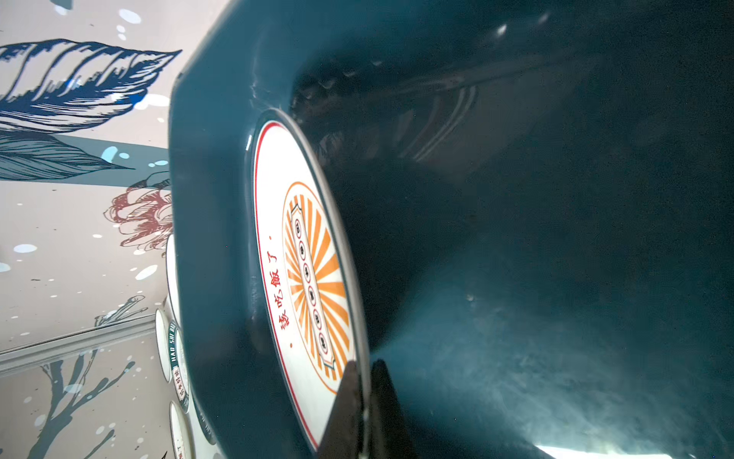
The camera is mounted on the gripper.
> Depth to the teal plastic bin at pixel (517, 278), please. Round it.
~11cm
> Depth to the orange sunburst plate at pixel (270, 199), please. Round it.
~19cm
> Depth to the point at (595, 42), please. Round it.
~8cm
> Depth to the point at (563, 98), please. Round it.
~9cm
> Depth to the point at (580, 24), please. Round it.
~8cm
